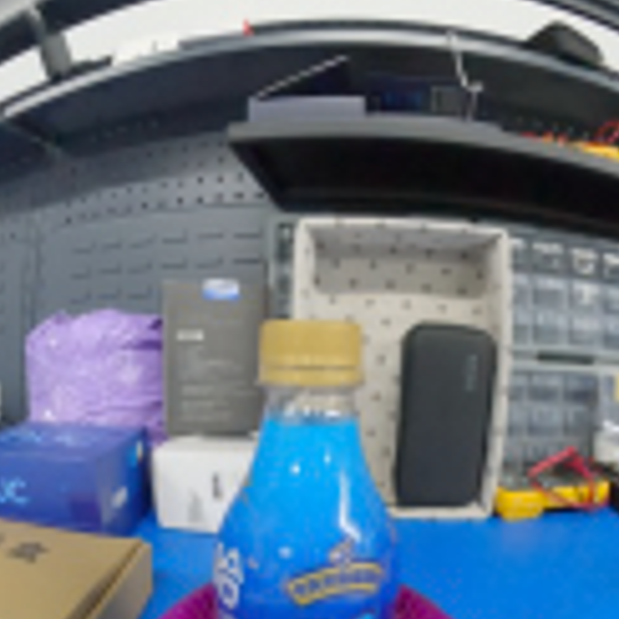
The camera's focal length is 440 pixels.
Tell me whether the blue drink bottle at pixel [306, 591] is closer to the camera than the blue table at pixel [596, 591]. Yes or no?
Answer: yes
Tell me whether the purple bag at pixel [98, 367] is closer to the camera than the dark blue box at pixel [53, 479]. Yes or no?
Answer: no
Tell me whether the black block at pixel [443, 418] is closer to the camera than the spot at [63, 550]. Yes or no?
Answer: no
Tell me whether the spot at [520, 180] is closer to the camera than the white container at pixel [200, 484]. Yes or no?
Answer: no
